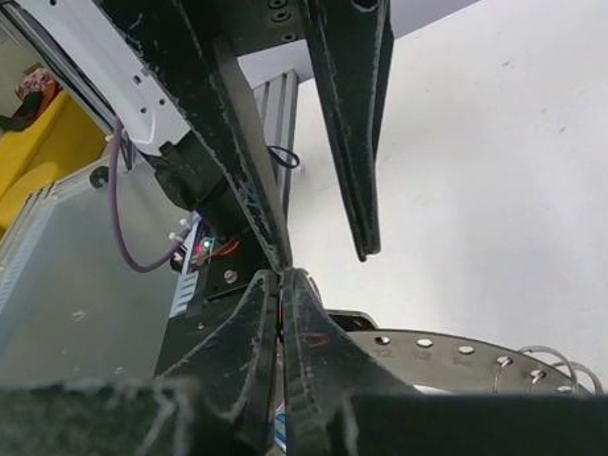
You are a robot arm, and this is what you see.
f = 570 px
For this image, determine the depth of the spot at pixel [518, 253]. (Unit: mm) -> Approximately 427 mm.
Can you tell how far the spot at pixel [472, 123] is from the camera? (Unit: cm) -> Roughly 55.3 cm.
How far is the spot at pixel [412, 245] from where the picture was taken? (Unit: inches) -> Depth: 19.1 in.
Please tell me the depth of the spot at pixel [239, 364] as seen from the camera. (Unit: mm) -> I'd estimate 84 mm.
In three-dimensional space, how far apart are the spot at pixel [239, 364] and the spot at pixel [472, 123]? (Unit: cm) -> Best guess: 51.4 cm.
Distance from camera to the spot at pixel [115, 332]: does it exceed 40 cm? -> yes
